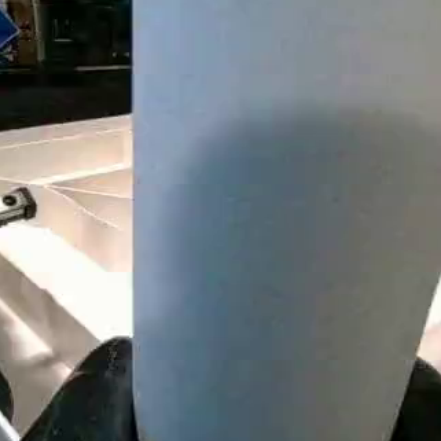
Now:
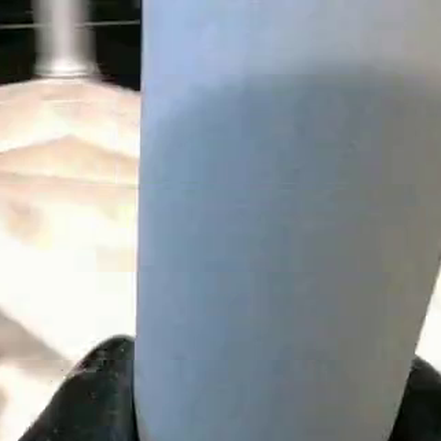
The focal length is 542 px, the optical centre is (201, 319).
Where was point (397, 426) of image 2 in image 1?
on the gripper
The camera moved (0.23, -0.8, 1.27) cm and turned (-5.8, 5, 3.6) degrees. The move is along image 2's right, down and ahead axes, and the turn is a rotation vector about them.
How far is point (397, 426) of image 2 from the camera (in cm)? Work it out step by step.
Same point in image 1: it moves with the camera, so can't triangulate
Estimated depth ≈ 7.1 cm
